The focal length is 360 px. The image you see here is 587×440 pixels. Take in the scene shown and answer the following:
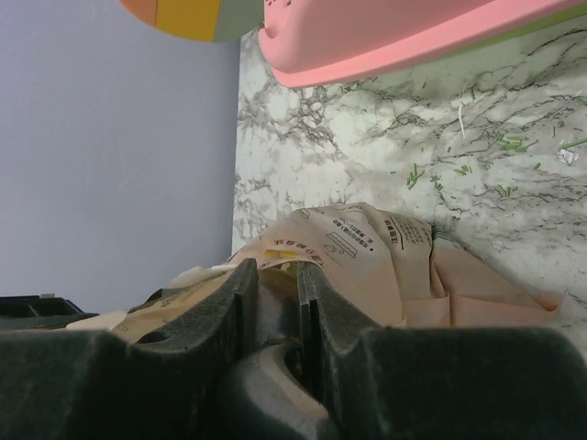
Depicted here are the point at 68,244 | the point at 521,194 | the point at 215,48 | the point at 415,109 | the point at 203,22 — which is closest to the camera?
the point at 521,194

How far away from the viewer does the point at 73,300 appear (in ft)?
2.246

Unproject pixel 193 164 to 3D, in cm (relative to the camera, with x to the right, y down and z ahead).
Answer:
(-20.8, -11.7, 73.6)

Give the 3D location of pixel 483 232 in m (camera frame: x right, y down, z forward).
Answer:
(0.133, 0.008, 0.253)

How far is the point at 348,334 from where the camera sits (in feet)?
0.248

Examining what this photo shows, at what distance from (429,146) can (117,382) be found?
30.1 centimetres

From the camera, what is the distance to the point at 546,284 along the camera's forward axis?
8.53 inches

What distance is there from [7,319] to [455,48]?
0.994ft

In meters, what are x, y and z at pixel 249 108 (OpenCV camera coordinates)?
(-0.085, -0.209, 0.666)

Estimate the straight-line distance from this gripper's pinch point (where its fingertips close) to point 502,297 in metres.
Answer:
0.153

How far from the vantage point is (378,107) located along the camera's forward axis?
0.350m

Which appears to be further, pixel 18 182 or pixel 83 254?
pixel 83 254

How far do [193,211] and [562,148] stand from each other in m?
0.659

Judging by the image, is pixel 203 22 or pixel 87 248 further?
pixel 87 248

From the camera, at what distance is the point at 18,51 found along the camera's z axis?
0.582m

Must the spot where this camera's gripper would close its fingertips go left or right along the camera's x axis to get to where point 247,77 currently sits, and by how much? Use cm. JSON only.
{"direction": "left", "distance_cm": 8.3}

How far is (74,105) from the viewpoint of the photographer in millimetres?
628

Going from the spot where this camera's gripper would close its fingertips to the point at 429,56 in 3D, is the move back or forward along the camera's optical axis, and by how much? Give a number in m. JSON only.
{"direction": "forward", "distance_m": 0.048}

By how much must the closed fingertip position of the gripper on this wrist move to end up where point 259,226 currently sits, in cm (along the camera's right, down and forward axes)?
(-5.5, -0.9, 47.7)

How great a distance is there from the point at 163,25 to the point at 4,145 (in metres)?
0.352

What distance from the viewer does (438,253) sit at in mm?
238

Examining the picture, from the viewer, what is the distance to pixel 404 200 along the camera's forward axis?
320mm

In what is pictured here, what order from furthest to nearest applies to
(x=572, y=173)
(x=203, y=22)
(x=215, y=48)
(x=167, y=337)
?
(x=215, y=48) → (x=203, y=22) → (x=572, y=173) → (x=167, y=337)

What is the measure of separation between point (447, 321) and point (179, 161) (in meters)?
0.627

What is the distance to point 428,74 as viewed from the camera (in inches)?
11.58

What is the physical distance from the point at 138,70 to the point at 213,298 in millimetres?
690

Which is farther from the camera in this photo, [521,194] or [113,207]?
[113,207]
